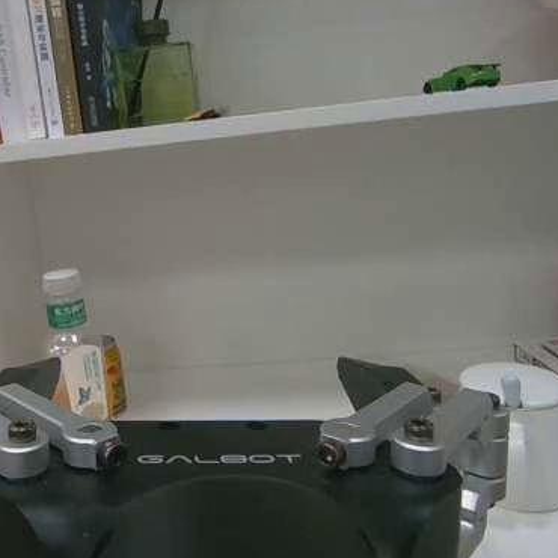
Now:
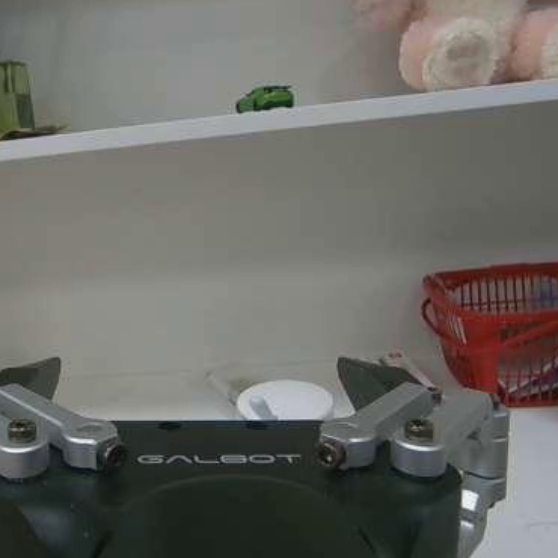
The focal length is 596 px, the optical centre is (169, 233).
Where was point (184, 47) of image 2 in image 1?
[341, 30]
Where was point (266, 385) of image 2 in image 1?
[480, 367]
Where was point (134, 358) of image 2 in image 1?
[275, 346]
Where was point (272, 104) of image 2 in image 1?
[477, 83]
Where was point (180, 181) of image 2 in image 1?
[330, 167]
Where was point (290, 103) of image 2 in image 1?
[494, 82]
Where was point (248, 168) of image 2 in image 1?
[401, 153]
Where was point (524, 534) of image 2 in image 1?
out of view
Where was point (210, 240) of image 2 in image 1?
[359, 226]
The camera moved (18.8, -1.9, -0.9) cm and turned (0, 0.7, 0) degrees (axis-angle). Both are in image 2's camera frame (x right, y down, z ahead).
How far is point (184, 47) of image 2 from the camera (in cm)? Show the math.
Same point in image 1: (341, 30)
Lens distortion: small
Corrected for the turn = (341, 30) rotated by (0, -0.7, 0) degrees = (333, 31)
Shift in x = 333 − 184 = 149 px
Pixels from centre = 333 − 169 = 164 px
Depth = (focal length × move right − pixels from centre × move ahead) / shift = (596 × 18.8 − 164 × (-0.9)) / 149 = (11204.8 − (-147.6)) / 149 = 11352.4 / 149 = 76.2 cm
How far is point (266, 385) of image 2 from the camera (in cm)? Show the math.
Same point in image 1: (480, 367)
Lens distortion: small
Corrected for the turn = (480, 367) rotated by (0, -0.7, 0) degrees = (471, 366)
Shift in x = 471 − 266 = 205 px
Pixels from centre = 471 − 169 = 302 px
Depth = (focal length × move right − pixels from centre × move ahead) / shift = (596 × 18.8 − 302 × (-0.9)) / 205 = (11204.8 − (-271.8)) / 205 = 11476.6 / 205 = 56.0 cm
